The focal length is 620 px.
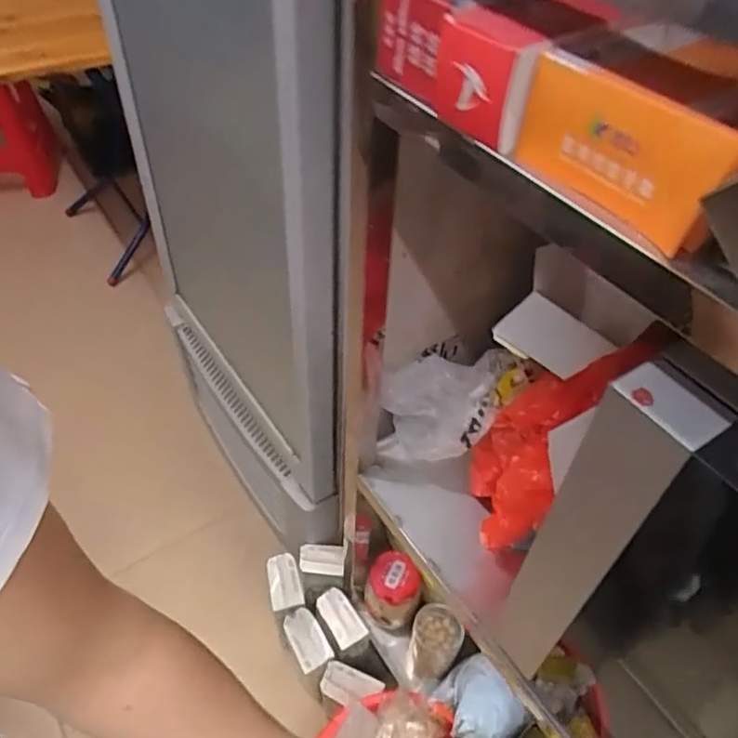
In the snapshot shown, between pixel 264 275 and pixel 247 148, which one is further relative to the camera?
pixel 264 275

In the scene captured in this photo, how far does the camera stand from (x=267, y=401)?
114.7 centimetres

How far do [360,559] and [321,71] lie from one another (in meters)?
0.855

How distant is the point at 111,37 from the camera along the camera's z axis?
1.024m

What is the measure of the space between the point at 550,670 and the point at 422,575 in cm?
24.3

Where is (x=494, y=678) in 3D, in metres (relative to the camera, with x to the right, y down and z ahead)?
(0.189, 0.464, 0.937)

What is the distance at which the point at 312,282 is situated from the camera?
863mm

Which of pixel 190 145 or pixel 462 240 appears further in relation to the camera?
pixel 190 145

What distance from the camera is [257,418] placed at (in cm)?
120.9

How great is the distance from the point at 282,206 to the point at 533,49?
0.535 meters

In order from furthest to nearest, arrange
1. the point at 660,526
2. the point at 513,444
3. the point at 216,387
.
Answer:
the point at 216,387 > the point at 513,444 > the point at 660,526

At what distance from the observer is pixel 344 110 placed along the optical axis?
0.547 meters

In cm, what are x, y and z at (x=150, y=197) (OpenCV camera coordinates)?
(-43.7, -34.2, 124.5)

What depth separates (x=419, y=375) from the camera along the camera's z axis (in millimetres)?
825

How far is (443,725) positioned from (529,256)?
720mm

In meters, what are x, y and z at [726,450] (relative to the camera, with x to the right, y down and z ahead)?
(0.200, 0.046, 0.349)

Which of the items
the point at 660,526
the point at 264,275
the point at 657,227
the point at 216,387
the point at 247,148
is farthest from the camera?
the point at 216,387

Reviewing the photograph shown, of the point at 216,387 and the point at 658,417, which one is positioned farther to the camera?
the point at 216,387

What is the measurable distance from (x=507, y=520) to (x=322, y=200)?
0.414 m

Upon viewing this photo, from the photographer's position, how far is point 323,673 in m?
1.053

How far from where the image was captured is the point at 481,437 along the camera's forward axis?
2.429 ft

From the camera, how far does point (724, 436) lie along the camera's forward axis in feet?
1.162

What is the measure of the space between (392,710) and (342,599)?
0.803 ft
